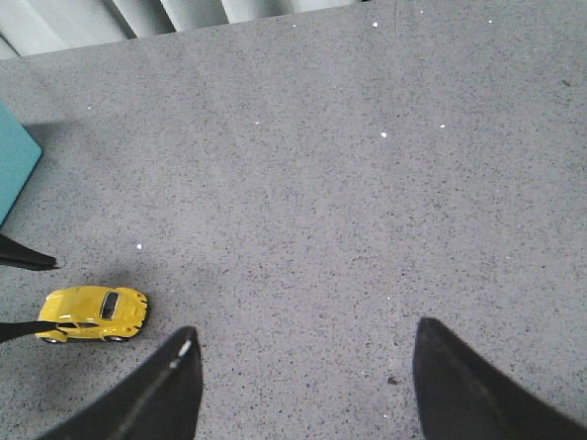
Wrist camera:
The TCP must translate sideways to align with the yellow beetle at x=87, y=311, by 18.8 cm to the left.
Along where the gripper points, the separation between its tips and the yellow beetle at x=87, y=311 is 26.9 cm.
